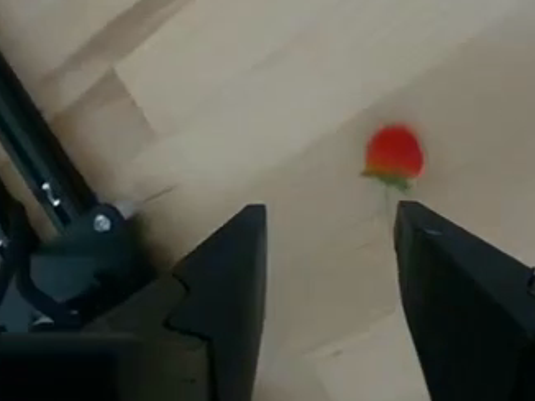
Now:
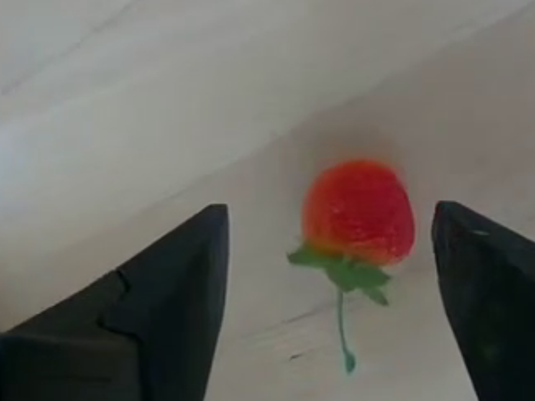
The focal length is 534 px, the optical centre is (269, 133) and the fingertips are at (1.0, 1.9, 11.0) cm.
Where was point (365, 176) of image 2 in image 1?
[396, 129]
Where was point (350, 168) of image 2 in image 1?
[388, 129]
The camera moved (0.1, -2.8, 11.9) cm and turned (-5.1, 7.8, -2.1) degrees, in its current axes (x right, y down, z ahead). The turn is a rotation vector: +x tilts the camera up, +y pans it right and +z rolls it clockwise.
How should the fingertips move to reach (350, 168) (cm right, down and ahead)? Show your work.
Same point in image 1: (388, 129)
Lens distortion: small
With the camera's turn undone = (388, 129) rotated by (5.1, -7.8, 2.1) degrees = (315, 85)
Disparity in y = 85 − 168 = -83 px
Pixels from centre = 85 − 133 = -48 px
Depth = (focal length × move down − pixels from centre × move ahead) / disparity = (534 × (-2.8) − (-48) × 11.9) / (-83) = (-1495.2 − (-571.2)) / (-83) = -924 / (-83) = 11.1 cm
Right of the camera = (x − centre x) × depth / focal length = (350 − 269) × 11.1 / 534 = 1.7 cm
Down from the camera = (y − centre y) × depth / focal length = (168 − 133) × 11.1 / 534 = 0.7 cm
From the fingertips = (right, down, depth) − fingertips = (1.7, 0.7, 11.1) − (1.0, 1.9, 11.0) = (0.7, -1.2, 0.1) cm
Between the fingers? maybe
